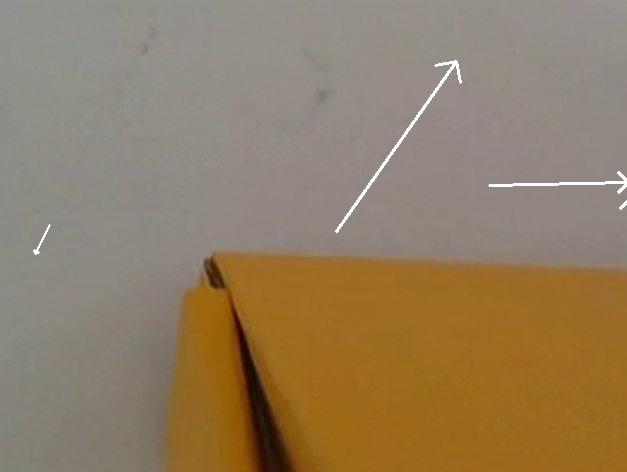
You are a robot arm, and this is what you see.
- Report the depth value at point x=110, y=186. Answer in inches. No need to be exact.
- roughly 7 in
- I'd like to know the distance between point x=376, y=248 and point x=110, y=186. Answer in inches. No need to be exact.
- roughly 2 in
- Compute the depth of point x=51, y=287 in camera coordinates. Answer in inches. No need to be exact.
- roughly 7 in
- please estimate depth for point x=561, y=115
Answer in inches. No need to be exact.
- roughly 8 in
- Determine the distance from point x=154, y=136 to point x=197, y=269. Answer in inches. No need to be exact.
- roughly 1 in
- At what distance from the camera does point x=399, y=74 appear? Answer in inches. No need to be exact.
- roughly 8 in
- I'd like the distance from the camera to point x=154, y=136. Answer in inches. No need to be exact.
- roughly 7 in
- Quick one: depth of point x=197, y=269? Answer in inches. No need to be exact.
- roughly 7 in
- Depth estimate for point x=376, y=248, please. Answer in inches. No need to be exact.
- roughly 7 in
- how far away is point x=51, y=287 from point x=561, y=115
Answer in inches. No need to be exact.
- roughly 5 in
